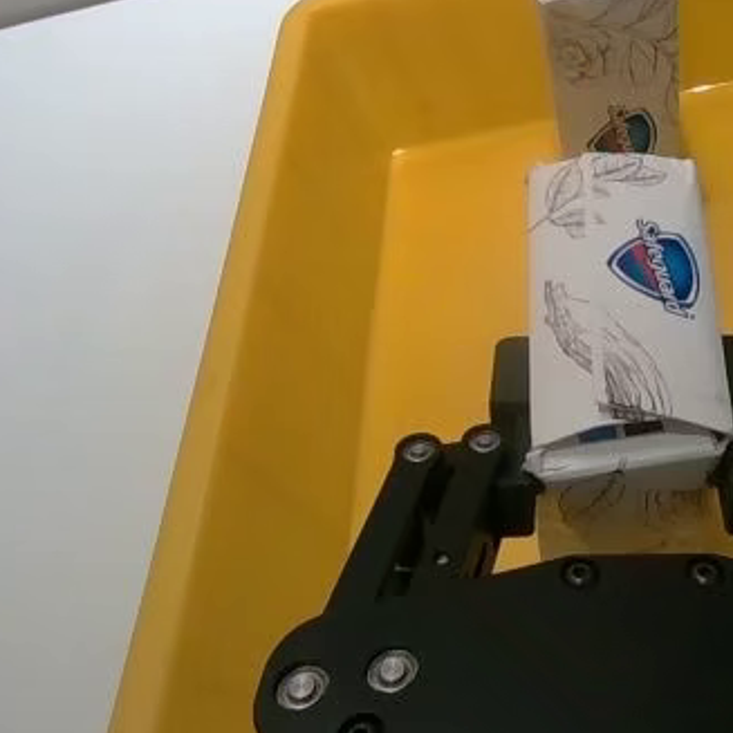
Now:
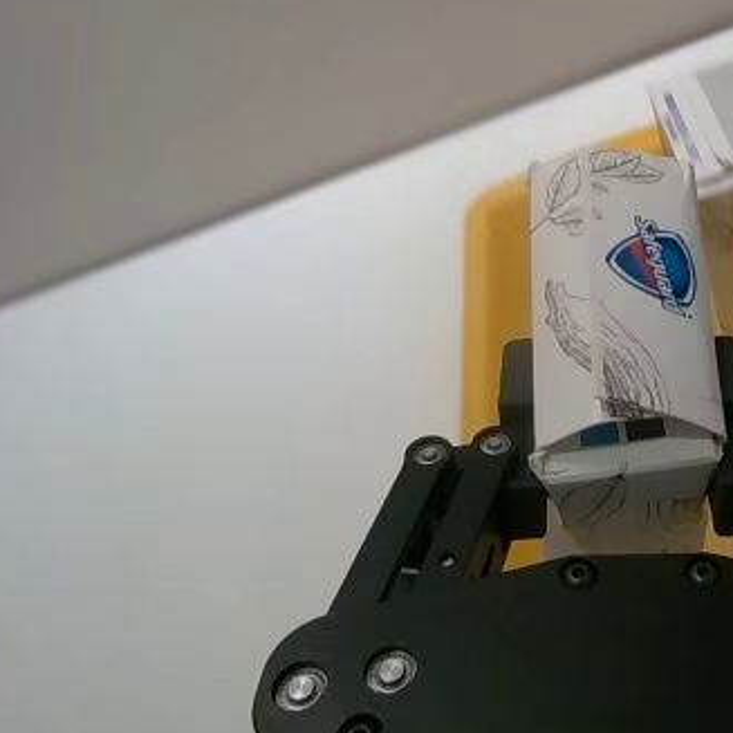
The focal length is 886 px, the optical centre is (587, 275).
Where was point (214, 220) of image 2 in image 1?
[8, 12]
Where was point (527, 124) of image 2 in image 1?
out of view
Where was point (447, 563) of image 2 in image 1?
on the gripper
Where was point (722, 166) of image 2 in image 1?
out of view
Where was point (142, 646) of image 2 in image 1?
out of view
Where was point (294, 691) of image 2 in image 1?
on the gripper
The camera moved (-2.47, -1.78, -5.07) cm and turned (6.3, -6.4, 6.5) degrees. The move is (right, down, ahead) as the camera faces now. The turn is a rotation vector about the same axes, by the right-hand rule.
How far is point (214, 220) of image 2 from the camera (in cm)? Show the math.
Match in image 1: (8, 12)
Lens distortion: too large to triangulate
Depth ≈ 52.1 cm
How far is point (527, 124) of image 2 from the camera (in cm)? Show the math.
Match in image 1: out of view, so can't triangulate
Depth ≈ 49.6 cm
